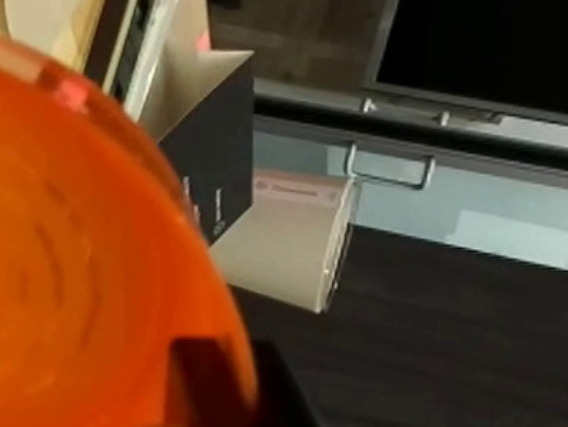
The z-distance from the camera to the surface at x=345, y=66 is 411.3cm.
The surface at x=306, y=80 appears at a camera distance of 410.9cm.
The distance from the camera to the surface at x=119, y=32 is 53.0cm.
